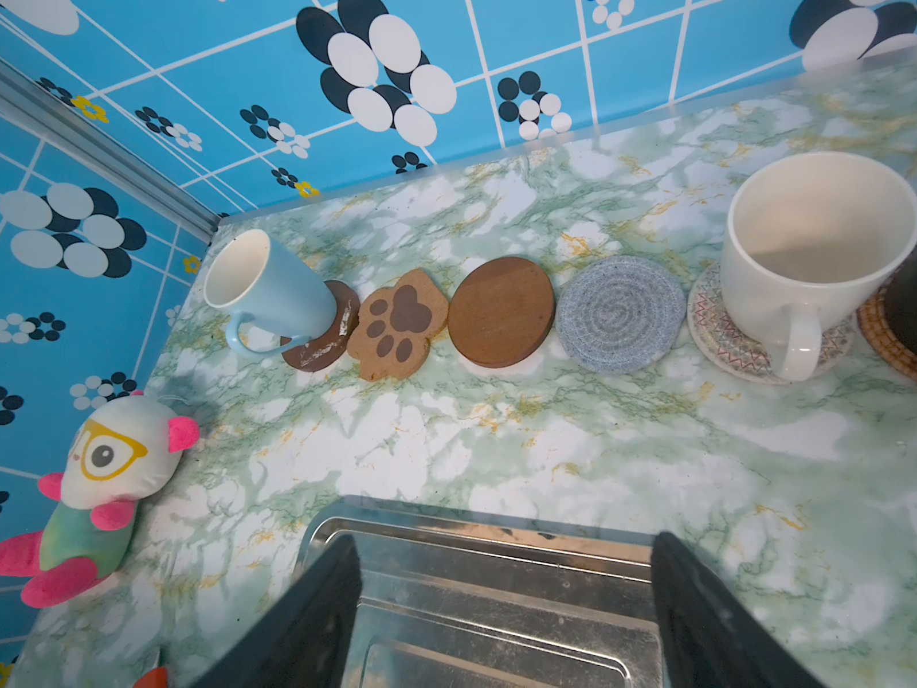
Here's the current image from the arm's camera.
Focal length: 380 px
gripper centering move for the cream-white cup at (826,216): Right: 205 millimeters, up: 43 millimeters.
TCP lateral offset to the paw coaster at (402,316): Left: 104 millimeters.
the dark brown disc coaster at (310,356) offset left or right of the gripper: Left: 217 millimeters.
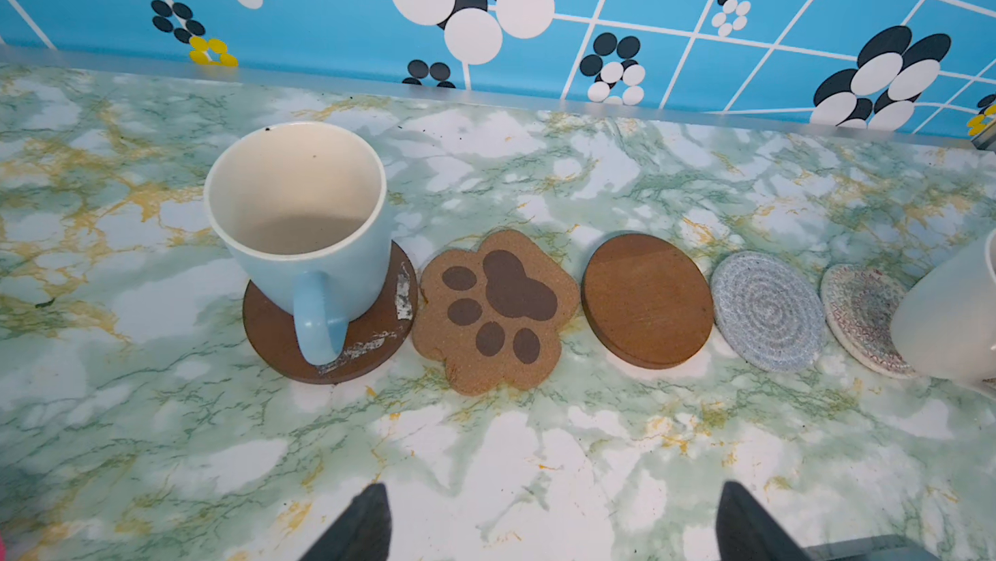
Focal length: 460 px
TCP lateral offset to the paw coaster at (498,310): Left: 35 millimeters.
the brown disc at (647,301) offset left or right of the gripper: Right: 84 millimeters.
